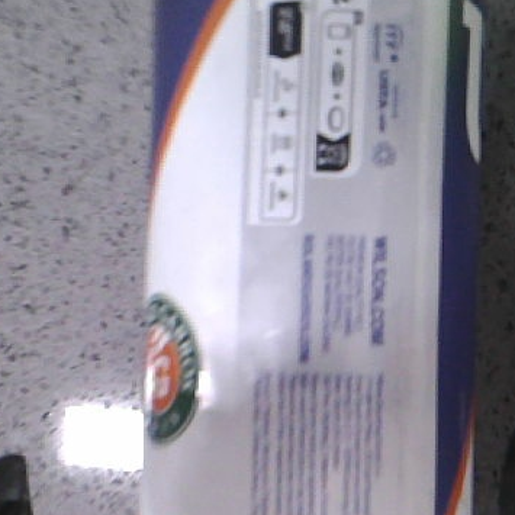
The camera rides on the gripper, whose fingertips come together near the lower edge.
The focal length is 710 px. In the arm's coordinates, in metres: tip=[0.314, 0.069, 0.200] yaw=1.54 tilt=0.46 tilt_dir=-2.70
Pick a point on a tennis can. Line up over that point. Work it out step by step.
Tennis can: at (309, 321)
Spot straight below the gripper: (271, 500)
Error right in the picture ~ 0.008 m
Error up in the picture ~ 0.029 m
Picture right, in the arm's axes = (cos(yaw), sin(yaw)) = (cos(1.54), sin(1.54)) = (0.031, 1.000)
Picture up, in the arm's axes = (-sin(yaw), cos(yaw)) = (-1.000, 0.031)
Move = error right * picture right + error up * picture up = 0.008 * (0.031, 1.000) + 0.029 * (-1.000, 0.031) = (-0.029, 0.009) m
Goal = tip + move = (0.314, 0.069) + (-0.029, 0.009) = (0.285, 0.078) m
Length of the move = sqrt((-0.029)**2 + 0.009**2) = 0.030 m
Already lined up (within 0.02 m)? 0.030 >= 0.02, so no
